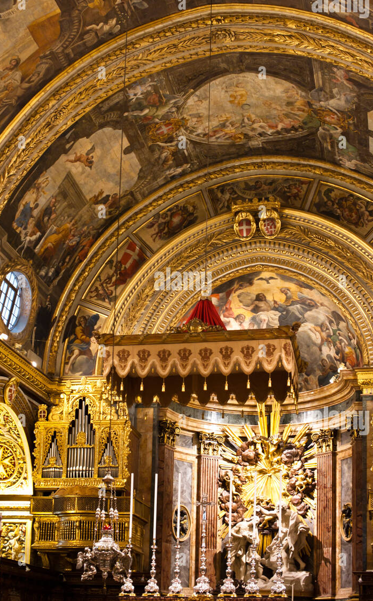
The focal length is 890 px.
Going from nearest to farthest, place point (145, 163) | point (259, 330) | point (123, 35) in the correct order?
point (259, 330) < point (123, 35) < point (145, 163)

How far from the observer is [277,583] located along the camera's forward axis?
1340 cm

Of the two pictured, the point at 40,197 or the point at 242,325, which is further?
the point at 242,325

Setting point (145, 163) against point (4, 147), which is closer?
point (4, 147)

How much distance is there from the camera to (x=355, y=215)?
2067cm

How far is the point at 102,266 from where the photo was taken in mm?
21154

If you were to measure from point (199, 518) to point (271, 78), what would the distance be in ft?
35.9

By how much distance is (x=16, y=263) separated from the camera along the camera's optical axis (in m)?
18.5

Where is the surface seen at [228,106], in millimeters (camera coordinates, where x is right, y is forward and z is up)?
(913, 19066, 4176)

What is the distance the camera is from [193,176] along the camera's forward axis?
2082cm

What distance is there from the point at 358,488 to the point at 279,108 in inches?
340

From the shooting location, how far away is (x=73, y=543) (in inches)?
730

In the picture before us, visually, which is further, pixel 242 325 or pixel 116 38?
pixel 242 325

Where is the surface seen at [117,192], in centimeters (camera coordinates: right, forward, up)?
(-155, 1995, 243)

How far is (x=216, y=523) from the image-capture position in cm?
2245

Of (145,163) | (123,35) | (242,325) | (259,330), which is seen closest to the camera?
(259,330)

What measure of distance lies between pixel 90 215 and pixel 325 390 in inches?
294

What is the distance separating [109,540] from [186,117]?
380 inches

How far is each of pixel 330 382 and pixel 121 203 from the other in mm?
7160

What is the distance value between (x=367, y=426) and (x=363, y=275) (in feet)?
11.7

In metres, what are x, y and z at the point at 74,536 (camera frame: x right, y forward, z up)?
(-2.38, 18.69, -4.98)

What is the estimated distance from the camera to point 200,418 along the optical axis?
2317 centimetres

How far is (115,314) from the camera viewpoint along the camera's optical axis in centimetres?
2126
